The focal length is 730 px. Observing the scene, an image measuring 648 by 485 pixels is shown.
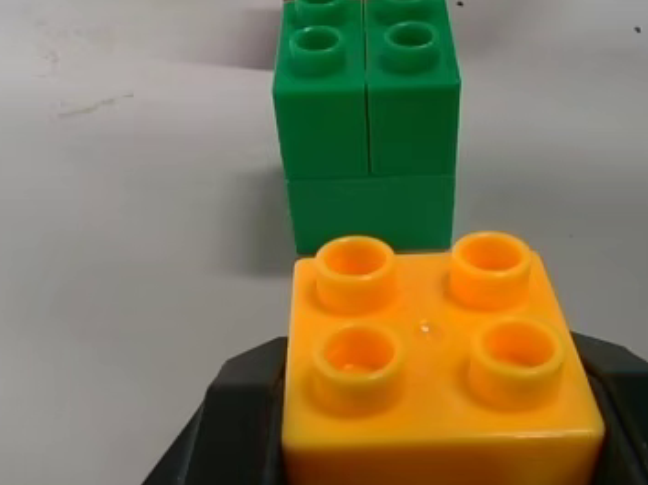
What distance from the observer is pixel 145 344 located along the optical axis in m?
0.132

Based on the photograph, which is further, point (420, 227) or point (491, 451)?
point (420, 227)

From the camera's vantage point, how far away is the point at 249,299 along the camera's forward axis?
14.1 cm

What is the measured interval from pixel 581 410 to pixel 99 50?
18.5 cm

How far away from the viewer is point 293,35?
0.437 feet

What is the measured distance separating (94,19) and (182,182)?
87 mm

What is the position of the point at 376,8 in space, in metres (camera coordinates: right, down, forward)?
(0.010, -0.044, 0.140)

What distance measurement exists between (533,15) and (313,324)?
0.160 metres

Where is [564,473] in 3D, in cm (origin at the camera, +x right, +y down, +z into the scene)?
(2.4, 2.3, 6.8)

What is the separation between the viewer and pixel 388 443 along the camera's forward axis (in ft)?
0.219

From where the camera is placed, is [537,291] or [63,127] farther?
[63,127]

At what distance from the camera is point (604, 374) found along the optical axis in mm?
73

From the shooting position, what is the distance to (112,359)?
130mm

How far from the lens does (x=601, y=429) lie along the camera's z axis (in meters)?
0.067

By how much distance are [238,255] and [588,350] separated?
8.5cm

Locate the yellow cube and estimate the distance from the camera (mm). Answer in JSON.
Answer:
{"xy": [431, 431], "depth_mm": 67}

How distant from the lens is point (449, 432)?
0.220 feet

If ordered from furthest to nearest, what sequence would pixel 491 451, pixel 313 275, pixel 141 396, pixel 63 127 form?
pixel 63 127, pixel 141 396, pixel 313 275, pixel 491 451
